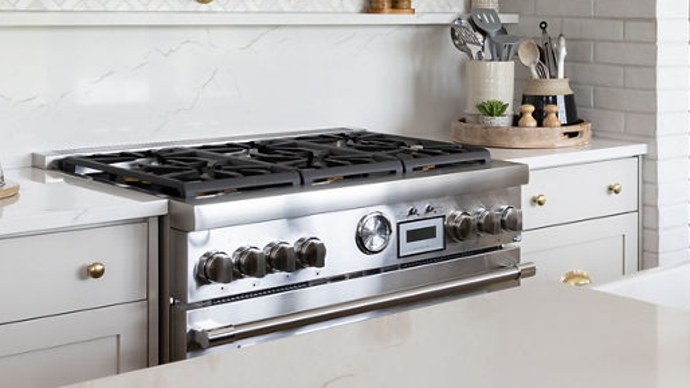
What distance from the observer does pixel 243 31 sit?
379 cm

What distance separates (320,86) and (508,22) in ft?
2.44

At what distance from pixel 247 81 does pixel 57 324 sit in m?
1.26

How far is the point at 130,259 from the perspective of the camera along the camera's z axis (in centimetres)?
285

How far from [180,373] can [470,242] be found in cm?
189

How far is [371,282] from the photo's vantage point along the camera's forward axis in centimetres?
317

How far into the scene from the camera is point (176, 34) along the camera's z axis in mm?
3649

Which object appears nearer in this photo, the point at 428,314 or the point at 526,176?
the point at 428,314

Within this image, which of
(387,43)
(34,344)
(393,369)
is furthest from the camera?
(387,43)

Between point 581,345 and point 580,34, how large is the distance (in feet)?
8.60

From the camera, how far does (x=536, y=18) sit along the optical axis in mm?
4266

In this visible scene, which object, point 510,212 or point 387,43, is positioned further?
point 387,43

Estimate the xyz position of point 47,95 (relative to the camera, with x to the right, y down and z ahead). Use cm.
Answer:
(-76, -26, 344)

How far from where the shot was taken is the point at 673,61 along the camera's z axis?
3918 millimetres

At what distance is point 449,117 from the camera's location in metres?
4.34

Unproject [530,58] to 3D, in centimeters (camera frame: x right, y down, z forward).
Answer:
(59, -43, 405)

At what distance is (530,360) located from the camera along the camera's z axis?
61.8 inches

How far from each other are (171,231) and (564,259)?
52.2 inches

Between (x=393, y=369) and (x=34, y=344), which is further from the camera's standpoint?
(x=34, y=344)

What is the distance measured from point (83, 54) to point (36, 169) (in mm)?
333

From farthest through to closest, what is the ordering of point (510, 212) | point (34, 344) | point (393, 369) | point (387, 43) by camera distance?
point (387, 43) > point (510, 212) > point (34, 344) > point (393, 369)

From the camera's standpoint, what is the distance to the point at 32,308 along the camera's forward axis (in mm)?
2703

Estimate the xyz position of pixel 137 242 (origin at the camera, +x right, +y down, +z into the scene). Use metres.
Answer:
(-0.44, 0.10, 2.85)
